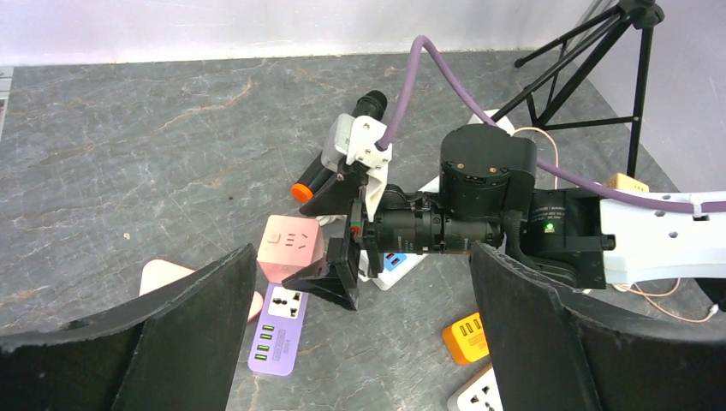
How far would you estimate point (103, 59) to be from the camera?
601 millimetres

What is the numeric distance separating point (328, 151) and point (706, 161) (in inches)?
32.31

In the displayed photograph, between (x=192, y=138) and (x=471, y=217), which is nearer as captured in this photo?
(x=471, y=217)

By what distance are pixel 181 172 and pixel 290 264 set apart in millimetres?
253

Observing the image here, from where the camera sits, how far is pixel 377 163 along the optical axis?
0.27m

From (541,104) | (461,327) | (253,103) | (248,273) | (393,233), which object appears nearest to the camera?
(248,273)

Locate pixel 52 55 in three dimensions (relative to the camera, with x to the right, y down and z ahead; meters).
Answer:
(-0.498, -0.239, 0.578)

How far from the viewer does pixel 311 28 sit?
0.68m

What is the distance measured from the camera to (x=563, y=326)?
0.08m

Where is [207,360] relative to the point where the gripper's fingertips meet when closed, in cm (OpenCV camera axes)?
(-4.3, 2.4, -4.7)

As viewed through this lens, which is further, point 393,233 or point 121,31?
point 121,31

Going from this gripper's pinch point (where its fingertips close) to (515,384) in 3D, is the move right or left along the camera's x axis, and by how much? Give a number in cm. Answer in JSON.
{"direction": "right", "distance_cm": 4.4}

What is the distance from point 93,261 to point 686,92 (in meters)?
1.04

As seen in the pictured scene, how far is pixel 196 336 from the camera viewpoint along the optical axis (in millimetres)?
96

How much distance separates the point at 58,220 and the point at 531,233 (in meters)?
0.54

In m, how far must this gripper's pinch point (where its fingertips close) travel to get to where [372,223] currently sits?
0.16

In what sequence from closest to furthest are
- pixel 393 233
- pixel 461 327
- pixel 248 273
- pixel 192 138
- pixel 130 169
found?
pixel 248 273, pixel 393 233, pixel 461 327, pixel 130 169, pixel 192 138

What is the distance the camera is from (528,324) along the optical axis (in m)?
0.10

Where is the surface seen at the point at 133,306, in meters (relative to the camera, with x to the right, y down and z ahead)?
(-0.055, 0.023, 0.086)

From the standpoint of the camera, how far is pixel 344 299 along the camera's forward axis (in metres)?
0.36

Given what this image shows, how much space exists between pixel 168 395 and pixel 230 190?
0.47 m

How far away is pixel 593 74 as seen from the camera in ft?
2.89

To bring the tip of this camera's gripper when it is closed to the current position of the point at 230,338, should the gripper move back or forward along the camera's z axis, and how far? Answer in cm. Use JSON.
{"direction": "back", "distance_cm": 3.0}

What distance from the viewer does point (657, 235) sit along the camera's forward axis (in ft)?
0.84

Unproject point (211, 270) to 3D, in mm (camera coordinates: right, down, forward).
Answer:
(-47, 19, 111)

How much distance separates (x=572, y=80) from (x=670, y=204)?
1.401 feet

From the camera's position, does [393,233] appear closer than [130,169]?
Yes
